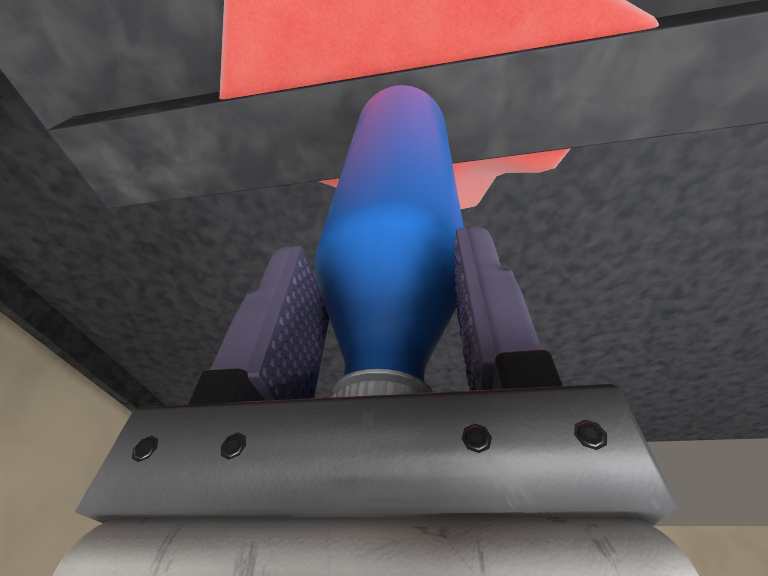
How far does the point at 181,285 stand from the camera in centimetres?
134.2

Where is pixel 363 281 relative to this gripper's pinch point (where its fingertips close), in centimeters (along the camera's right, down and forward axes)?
(-0.7, 0.2, -1.2)

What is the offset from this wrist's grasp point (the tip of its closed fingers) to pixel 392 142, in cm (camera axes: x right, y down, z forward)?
(0.4, -6.7, 4.1)

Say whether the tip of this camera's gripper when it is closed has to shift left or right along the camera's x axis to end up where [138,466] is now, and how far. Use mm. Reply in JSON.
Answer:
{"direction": "left", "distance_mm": 45}

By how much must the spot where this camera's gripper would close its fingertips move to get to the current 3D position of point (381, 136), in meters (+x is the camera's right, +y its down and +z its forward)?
(-0.002, -0.073, 0.049)

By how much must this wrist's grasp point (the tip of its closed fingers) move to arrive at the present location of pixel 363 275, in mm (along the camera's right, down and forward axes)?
(-7, 0, -11)

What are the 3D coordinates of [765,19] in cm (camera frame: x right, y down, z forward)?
(29.5, -20.8, 27.6)

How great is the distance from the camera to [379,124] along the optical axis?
0.639 feet

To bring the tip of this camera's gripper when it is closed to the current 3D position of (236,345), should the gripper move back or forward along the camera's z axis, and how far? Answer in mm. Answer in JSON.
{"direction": "back", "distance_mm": 40}

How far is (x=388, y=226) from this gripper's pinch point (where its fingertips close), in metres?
0.019

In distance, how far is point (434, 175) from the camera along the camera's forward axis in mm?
157

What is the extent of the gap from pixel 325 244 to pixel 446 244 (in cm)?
4.6

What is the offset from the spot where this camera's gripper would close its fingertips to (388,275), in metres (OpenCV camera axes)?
(0.001, 0.000, -0.013)

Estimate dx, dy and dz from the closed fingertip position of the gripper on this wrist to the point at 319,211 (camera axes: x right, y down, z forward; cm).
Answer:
(-20.0, -23.3, 96.9)

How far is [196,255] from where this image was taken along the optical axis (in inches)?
48.75

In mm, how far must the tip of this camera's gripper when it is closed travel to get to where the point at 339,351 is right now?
1508

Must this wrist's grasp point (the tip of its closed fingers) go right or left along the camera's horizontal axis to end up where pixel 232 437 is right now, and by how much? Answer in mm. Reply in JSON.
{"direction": "left", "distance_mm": 28}

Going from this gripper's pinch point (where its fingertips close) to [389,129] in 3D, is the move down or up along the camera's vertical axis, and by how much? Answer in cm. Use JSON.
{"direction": "up", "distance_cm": 7.9}

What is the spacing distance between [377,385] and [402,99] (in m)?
0.191
